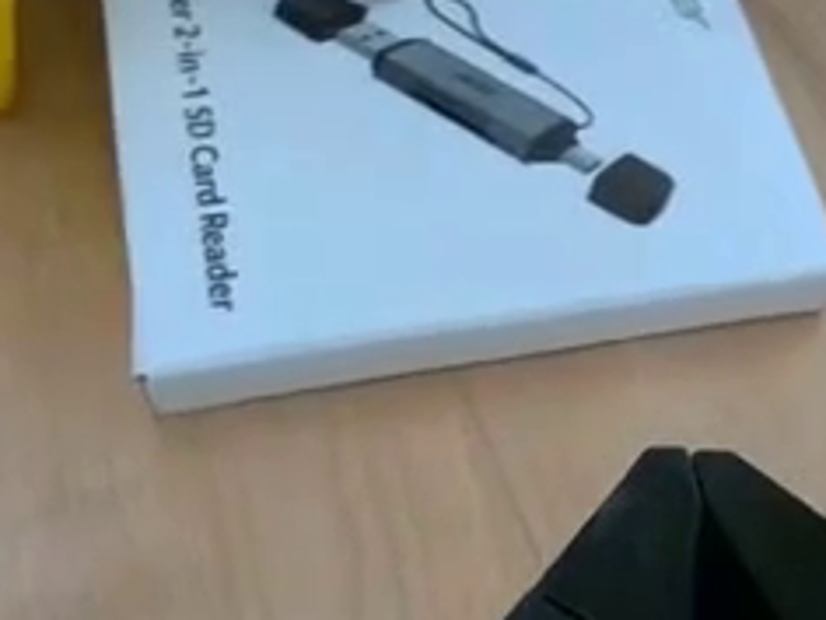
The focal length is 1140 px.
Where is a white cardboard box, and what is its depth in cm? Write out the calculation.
Position in the image: (358, 246)
Endpoints: (123, 181), (789, 126)
Span in the image = √((789 - 123)² + (181 - 126)²) = 668 px
Physical span ≈ 11.5 cm
Depth = focal length · physical span / span in the image = 1140 · 11.5 / 668 = 19.6 cm
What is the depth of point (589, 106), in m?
0.201
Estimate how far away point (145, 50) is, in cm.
19.1
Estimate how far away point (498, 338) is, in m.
0.183
